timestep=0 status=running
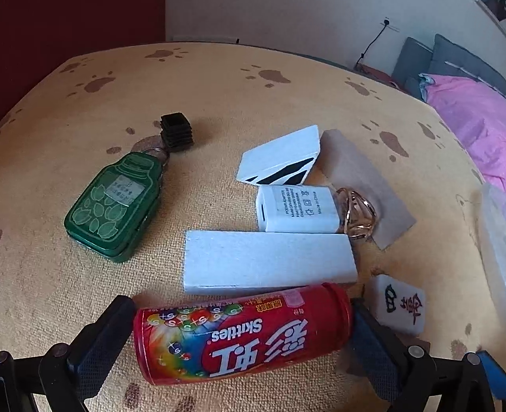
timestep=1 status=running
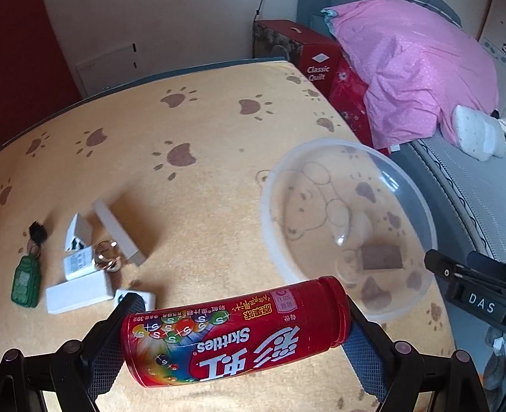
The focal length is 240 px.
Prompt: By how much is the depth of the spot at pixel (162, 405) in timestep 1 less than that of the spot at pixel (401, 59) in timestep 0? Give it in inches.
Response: 43.6 inches

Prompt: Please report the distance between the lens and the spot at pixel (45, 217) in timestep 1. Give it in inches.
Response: 10.0 inches

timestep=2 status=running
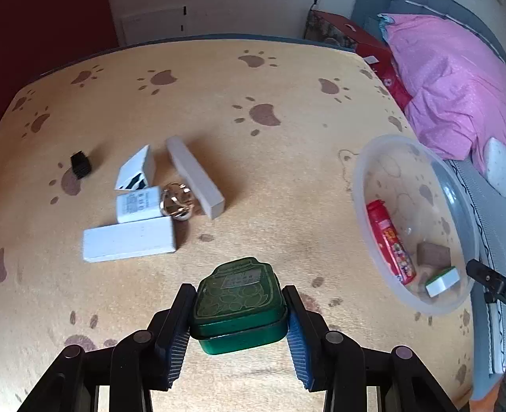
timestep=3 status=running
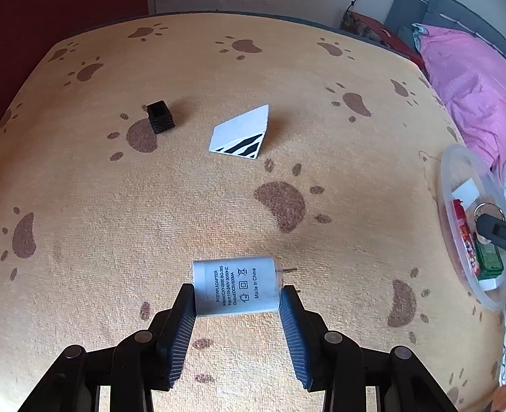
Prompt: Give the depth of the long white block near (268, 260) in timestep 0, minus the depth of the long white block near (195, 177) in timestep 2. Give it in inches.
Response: -3.8 inches

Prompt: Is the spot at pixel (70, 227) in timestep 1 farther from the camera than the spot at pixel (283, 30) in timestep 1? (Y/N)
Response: N

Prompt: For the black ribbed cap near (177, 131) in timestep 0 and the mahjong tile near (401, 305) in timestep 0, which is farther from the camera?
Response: the black ribbed cap

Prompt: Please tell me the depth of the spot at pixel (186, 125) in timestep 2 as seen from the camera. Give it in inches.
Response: 10.9 inches

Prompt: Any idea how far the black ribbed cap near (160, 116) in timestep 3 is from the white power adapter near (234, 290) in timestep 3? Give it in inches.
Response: 6.3 inches

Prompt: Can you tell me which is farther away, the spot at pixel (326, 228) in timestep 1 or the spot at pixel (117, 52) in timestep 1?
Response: the spot at pixel (117, 52) in timestep 1

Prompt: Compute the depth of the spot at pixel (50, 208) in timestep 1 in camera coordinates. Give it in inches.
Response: 10.4 inches

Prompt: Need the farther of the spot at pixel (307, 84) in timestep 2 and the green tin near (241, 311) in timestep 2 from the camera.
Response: the spot at pixel (307, 84) in timestep 2

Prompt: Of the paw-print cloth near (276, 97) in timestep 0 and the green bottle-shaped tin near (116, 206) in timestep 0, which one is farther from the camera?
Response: the paw-print cloth

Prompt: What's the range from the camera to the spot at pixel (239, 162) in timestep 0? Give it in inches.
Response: 6.8 inches

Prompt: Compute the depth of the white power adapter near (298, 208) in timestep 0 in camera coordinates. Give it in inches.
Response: 5.1 inches

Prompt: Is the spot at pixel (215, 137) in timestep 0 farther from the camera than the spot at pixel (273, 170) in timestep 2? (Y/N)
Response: N

